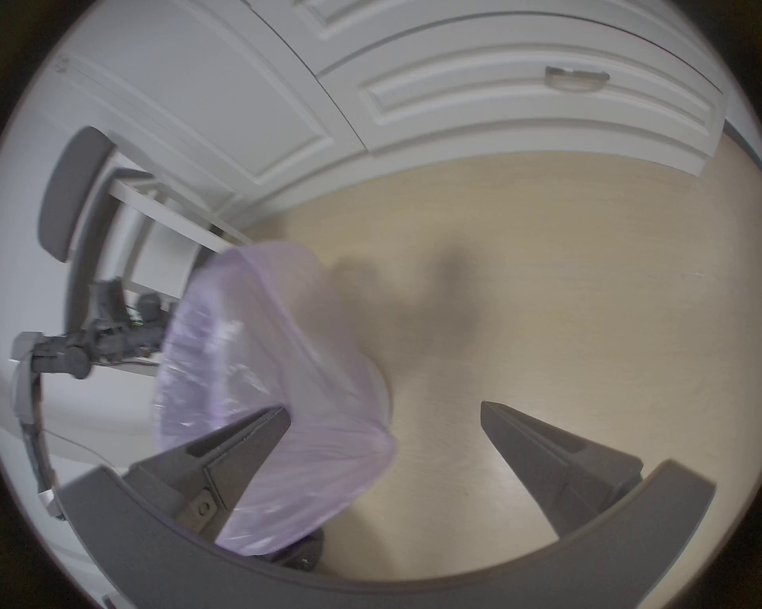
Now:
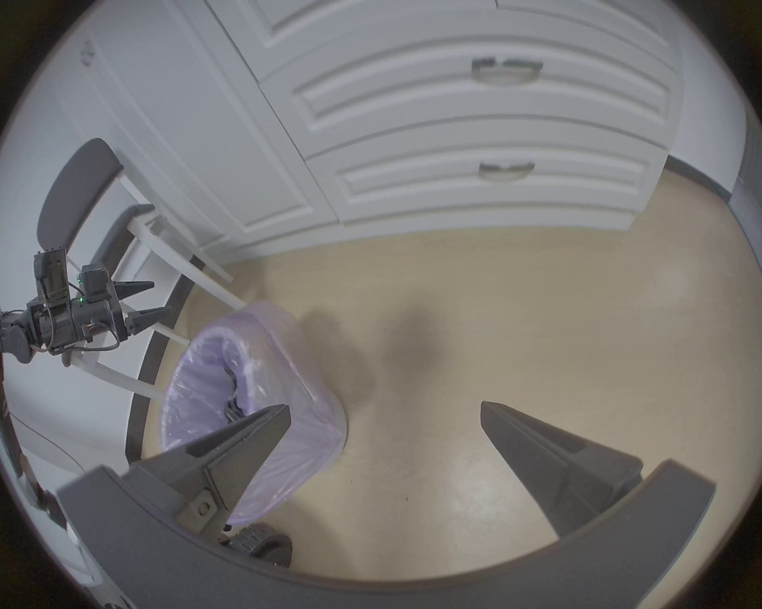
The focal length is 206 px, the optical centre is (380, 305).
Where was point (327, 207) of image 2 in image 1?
[350, 135]
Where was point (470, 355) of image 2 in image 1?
[553, 310]
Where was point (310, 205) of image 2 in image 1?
[329, 134]
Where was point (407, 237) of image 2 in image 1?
[454, 165]
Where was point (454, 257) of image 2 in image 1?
[518, 186]
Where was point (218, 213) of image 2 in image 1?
[225, 167]
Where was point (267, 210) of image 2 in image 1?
[278, 151]
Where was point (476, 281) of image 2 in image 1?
[550, 214]
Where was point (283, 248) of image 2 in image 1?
[303, 197]
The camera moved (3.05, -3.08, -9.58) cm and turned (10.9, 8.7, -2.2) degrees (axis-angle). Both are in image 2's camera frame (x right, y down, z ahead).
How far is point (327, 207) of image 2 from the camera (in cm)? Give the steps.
Same point in image 1: (350, 135)
Lens distortion: too large to triangulate
Depth by eye ≈ 48.3 cm
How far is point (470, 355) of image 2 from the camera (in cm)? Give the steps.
Same point in image 1: (553, 310)
Lens distortion: too large to triangulate
Depth by eye ≈ 34.4 cm
